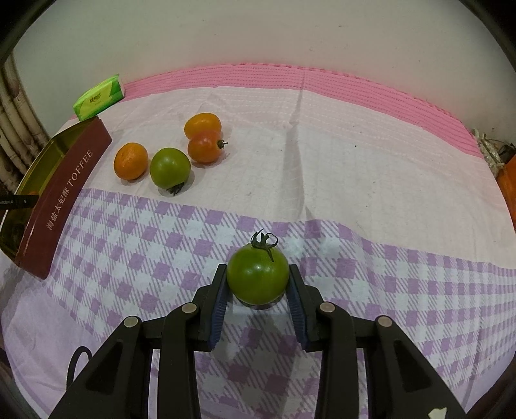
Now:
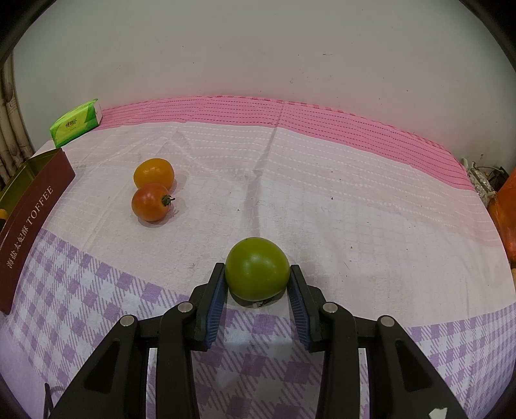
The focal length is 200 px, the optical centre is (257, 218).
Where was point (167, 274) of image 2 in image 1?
[227, 200]
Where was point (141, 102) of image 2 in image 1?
[164, 73]
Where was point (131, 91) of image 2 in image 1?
[153, 64]
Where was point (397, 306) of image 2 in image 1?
[414, 233]
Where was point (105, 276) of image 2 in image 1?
[165, 211]
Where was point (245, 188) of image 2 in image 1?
[284, 135]
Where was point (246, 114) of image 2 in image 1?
[272, 79]
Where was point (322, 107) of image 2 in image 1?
[340, 73]
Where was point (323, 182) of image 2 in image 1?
[347, 133]
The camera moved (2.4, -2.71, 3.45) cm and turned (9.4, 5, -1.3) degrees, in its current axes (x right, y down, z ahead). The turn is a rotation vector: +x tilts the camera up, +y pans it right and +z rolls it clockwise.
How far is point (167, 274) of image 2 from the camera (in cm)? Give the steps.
In image 1: (227, 200)
Lens distortion: too large to triangulate
Depth by eye ≈ 12.4 cm
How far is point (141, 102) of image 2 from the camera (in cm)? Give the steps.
In image 1: (164, 73)
Lens distortion: too large to triangulate
Depth by eye ≈ 38.2 cm
